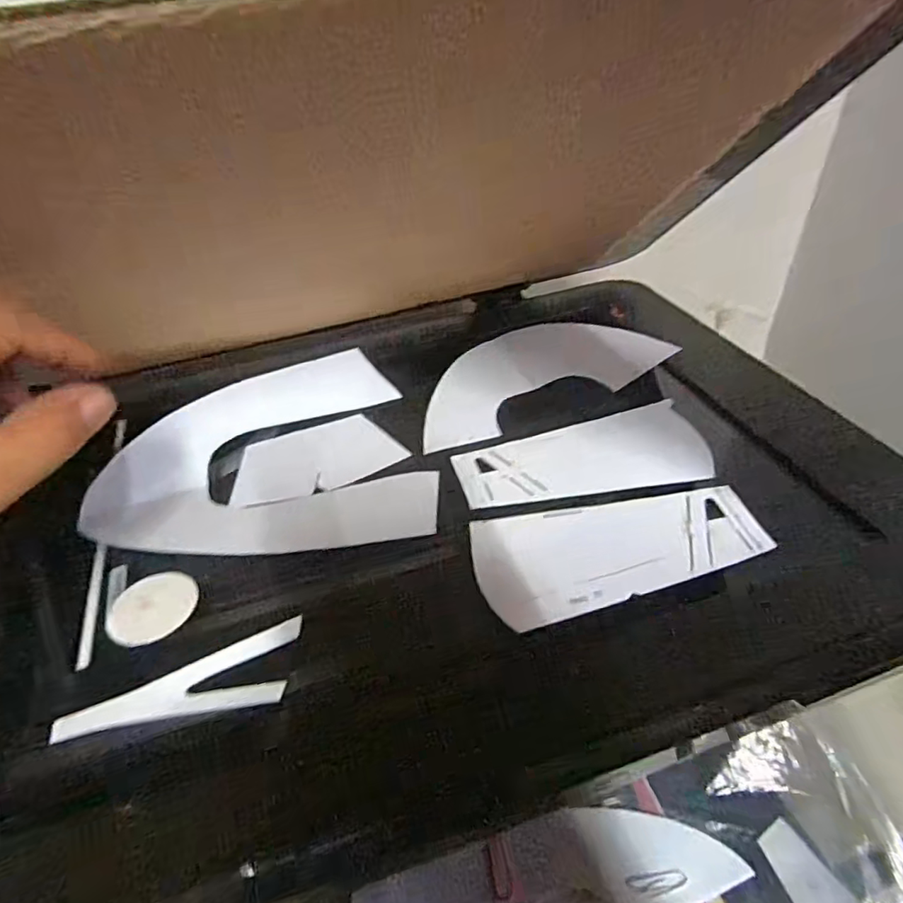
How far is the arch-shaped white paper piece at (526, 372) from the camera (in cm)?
40.2
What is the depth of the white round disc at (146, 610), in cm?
29.0
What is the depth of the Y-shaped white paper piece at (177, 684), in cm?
25.6
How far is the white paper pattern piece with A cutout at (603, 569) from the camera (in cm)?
29.3
